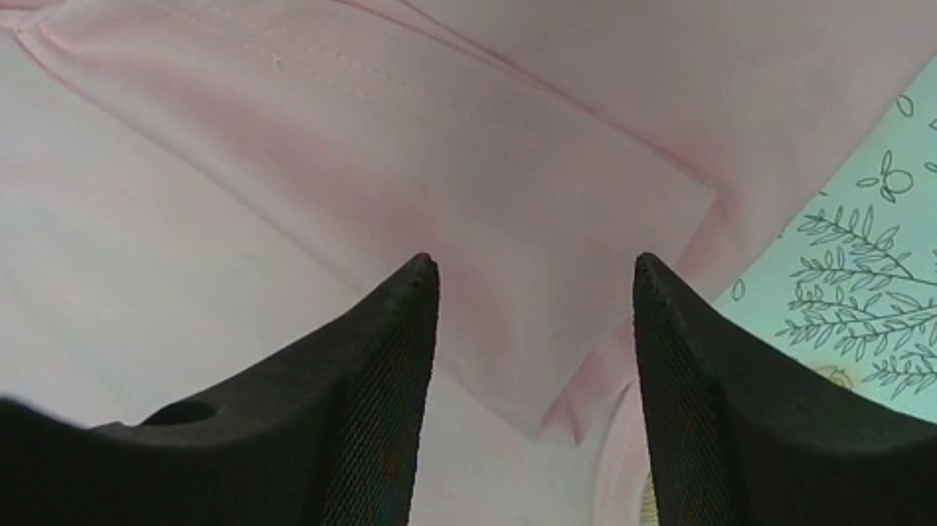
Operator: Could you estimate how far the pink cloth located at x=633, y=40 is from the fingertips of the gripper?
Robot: About 0.068 meters.
